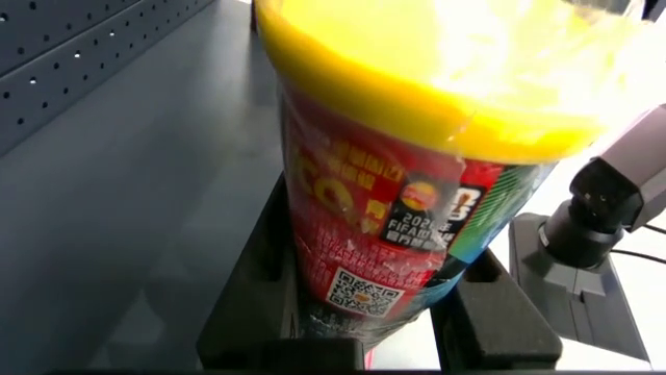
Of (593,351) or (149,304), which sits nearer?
(149,304)

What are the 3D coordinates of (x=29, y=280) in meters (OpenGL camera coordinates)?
(-0.180, -0.051, -0.206)

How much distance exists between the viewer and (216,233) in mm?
248

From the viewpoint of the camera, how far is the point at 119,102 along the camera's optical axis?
32.7 cm

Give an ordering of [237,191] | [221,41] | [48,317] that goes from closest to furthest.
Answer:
[48,317] < [237,191] < [221,41]

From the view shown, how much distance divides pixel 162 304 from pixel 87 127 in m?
0.190

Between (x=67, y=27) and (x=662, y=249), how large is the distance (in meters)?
0.762

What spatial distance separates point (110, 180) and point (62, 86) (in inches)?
4.65

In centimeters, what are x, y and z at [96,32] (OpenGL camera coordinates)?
(-22.3, 15.6, -32.7)

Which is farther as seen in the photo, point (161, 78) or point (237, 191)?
point (161, 78)

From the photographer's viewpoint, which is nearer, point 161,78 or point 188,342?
point 188,342

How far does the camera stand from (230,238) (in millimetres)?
248

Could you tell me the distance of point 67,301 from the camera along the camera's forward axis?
0.664 ft

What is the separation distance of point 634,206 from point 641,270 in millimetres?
146

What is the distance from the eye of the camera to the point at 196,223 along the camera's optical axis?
25.0 cm

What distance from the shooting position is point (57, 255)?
0.719ft

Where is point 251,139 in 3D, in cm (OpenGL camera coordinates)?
(-7.3, 5.2, -31.9)

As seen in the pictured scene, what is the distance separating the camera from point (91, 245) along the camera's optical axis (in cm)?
22.7

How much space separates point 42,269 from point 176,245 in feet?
0.251

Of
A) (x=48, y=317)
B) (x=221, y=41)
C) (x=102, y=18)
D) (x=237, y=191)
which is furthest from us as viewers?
(x=221, y=41)

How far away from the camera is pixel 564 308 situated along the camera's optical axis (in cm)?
38.6

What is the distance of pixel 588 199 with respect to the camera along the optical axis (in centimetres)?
39.7

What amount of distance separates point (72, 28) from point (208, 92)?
0.121m
